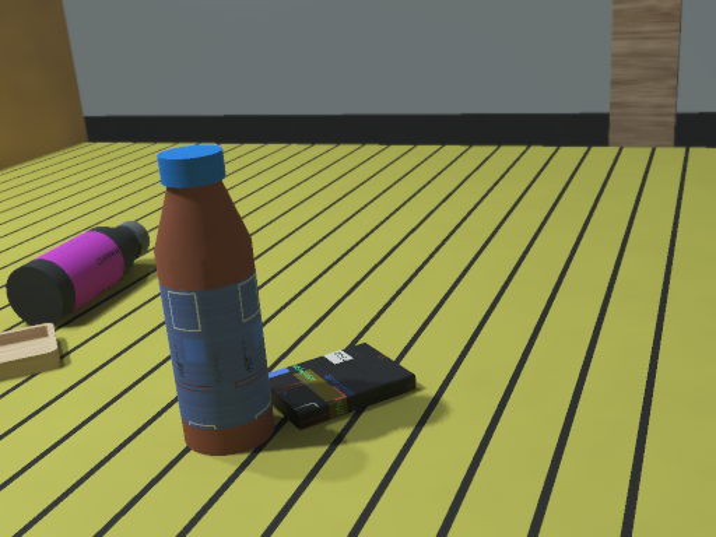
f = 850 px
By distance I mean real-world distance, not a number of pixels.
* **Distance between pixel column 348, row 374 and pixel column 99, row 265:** 24.5 cm
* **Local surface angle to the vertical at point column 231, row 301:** 0°
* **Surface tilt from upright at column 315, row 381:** 90°
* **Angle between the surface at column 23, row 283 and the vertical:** 0°
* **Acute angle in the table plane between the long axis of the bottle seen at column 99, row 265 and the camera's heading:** 19°
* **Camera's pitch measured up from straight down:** 70°
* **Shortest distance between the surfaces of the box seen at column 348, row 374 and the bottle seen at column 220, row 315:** 0.6 cm
